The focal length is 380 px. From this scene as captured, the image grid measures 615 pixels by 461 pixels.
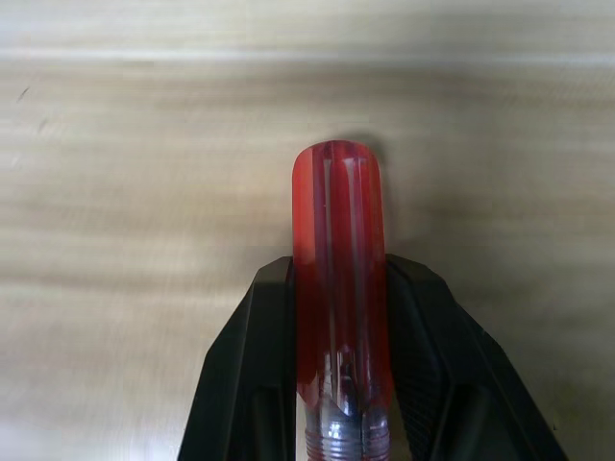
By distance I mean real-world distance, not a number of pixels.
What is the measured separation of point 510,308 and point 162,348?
0.098 meters

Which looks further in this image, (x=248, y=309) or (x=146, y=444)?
(x=146, y=444)

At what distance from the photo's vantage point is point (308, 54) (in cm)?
13.0

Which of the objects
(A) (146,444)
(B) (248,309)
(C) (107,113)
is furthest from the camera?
(C) (107,113)

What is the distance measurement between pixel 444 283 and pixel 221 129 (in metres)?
0.084

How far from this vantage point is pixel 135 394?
10.6 cm

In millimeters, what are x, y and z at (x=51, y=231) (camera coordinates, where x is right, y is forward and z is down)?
(-81, 118, 0)

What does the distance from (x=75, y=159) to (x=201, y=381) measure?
9.9cm

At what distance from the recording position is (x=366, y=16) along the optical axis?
13.2 centimetres

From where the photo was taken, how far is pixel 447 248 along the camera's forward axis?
109 millimetres

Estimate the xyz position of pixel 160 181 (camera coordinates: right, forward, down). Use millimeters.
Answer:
(-46, 120, -16)

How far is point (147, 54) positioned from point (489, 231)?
0.128 metres

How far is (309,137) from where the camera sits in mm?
120

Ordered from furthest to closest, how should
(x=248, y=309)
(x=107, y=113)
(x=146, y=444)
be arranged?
(x=107, y=113)
(x=146, y=444)
(x=248, y=309)

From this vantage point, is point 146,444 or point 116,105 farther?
point 116,105

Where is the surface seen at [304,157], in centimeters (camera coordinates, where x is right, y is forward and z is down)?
(-0.1, 9.7, -1.9)

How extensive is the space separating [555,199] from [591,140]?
23 mm

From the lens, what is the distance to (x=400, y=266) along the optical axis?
0.286ft

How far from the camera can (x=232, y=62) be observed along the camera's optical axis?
13.0 cm

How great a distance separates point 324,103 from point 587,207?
0.085 m

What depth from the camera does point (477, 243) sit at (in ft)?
0.356

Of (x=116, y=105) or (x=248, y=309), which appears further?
(x=116, y=105)

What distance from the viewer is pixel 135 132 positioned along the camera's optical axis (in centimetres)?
12.5
